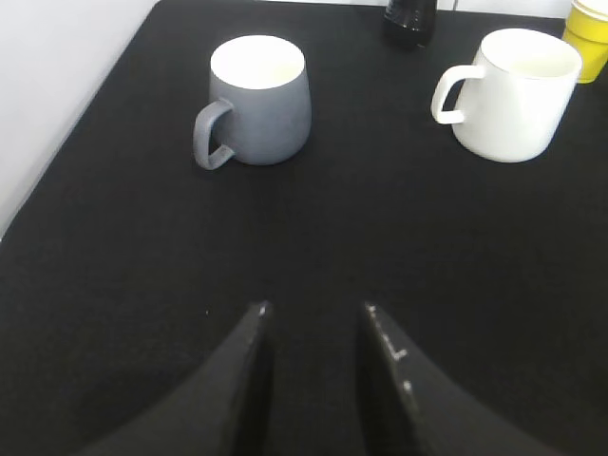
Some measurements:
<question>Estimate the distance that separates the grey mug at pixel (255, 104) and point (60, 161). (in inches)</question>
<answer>7.2 in or so.</answer>
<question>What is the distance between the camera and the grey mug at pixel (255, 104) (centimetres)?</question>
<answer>35.1 cm, roughly.</answer>
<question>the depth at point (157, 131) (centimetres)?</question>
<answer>43.2 cm or so.</answer>
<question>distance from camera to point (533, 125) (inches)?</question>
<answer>Around 15.6 in.</answer>
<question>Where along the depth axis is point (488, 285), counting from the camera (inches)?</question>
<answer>Roughly 12.8 in.</answer>
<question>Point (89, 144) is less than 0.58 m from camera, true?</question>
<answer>yes</answer>
